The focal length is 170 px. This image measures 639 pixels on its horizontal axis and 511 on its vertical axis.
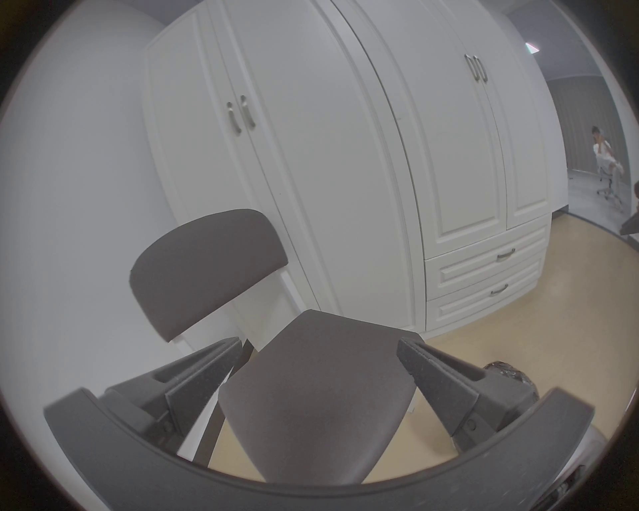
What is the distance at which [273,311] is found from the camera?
64.2cm

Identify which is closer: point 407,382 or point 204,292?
point 407,382

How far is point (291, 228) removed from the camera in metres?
0.514

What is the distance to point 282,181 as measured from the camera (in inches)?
18.13

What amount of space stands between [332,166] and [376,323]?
0.583 meters

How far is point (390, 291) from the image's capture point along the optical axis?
58.1cm

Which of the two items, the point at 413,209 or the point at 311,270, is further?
the point at 311,270

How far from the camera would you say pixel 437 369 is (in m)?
0.056

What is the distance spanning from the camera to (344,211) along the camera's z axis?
1.588 feet

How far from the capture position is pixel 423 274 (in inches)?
21.49

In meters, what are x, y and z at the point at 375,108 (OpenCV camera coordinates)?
(0.152, -0.397, 0.364)

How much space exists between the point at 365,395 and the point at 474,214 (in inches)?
24.46

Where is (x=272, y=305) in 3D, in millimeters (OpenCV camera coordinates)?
(-175, 186, 630)

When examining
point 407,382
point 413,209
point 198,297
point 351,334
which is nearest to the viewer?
point 407,382

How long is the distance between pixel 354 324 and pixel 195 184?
64.6 cm

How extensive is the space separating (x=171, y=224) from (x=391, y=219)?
89.1 cm

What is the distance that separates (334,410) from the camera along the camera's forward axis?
231 millimetres

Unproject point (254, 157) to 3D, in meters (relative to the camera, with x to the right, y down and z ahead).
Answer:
(-0.184, -0.283, 0.436)

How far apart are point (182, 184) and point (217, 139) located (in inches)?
7.92

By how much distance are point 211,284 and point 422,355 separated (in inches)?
15.87

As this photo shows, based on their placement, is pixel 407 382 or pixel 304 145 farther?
pixel 304 145

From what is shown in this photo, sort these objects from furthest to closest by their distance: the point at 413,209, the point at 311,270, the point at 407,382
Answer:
the point at 311,270 → the point at 413,209 → the point at 407,382

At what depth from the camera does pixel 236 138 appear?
0.413 meters
